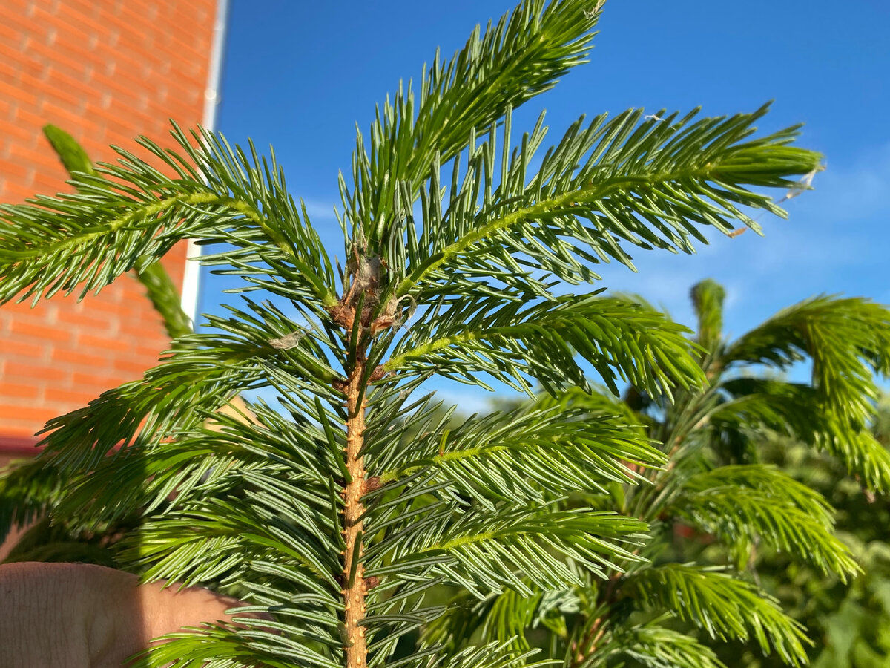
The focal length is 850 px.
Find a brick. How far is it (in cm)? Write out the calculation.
Pixel: (40, 331)
Opposite edges: (12, 326), (70, 337)
Size in the image = sqrt((70 - 12)^2 + (337 - 326)^2) = 59 px
True size ≈ 23.0 cm
Depth = focal length * true size / size in the image = 850 * 23.0 / 59 = 331.4 cm
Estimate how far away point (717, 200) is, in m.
1.350
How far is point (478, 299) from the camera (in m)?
1.457
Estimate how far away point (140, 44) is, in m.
3.749
